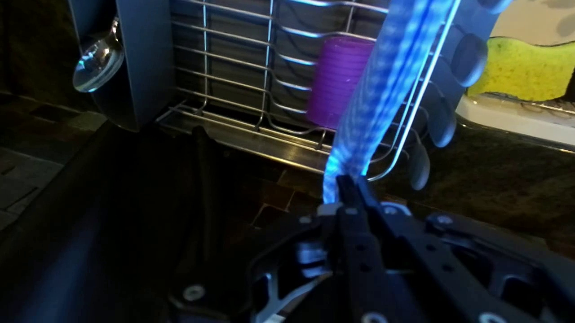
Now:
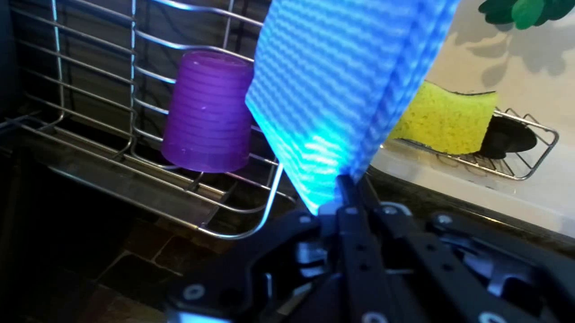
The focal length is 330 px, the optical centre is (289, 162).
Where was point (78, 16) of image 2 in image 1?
[223, 20]
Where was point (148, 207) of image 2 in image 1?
[293, 163]
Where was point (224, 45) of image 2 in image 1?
[347, 30]
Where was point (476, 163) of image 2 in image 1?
[560, 107]
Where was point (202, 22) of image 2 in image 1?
[326, 13]
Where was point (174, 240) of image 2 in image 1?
[295, 194]
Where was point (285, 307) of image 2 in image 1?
on the gripper
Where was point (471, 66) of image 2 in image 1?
[546, 18]
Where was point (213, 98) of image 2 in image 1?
[353, 72]
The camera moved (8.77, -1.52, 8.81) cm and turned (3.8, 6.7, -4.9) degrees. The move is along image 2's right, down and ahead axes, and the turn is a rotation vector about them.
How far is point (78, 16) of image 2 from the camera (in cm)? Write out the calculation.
In image 1: (223, 20)
Lens distortion: small
With the camera's turn undone = (223, 20) rotated by (-3.8, -6.7, 4.9) degrees = (196, 35)
Shift in x = 196 − 78 = 118 px
Pixels from centre = 196 − 289 = -93 px
Depth = (focal length × move right − pixels from centre × move ahead) / shift = (330 × 8.77 − (-93) × 8.81) / 118 = (2894.1 − (-819.33)) / 118 = 3713.43 / 118 = 31.5 cm
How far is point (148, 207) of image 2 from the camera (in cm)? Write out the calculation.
In image 1: (293, 163)
Lens distortion: small
With the camera's turn undone = (293, 163) rotated by (-3.8, -6.7, 4.9) degrees = (253, 184)
Shift in x = 253 − 148 = 105 px
Pixels from centre = 253 − 289 = -36 px
Depth = (focal length × move right − pixels from centre × move ahead) / shift = (330 × 8.77 − (-36) × 8.81) / 105 = (2894.1 − (-317.16)) / 105 = 3211.26 / 105 = 30.6 cm
